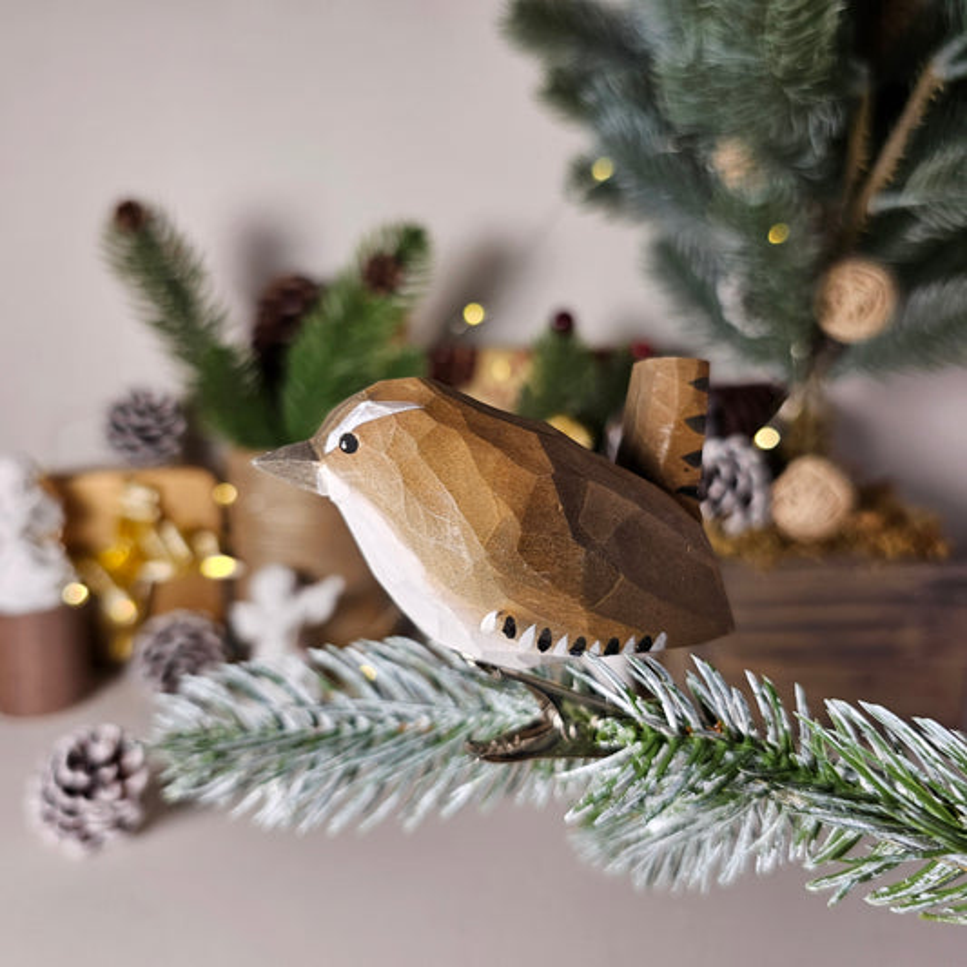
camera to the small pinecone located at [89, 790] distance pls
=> 40.0cm
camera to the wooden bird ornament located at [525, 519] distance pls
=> 28.6cm
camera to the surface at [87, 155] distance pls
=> 56.9cm
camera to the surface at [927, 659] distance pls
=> 48.5cm
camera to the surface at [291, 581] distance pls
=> 52.2cm
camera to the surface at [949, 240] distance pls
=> 50.1cm
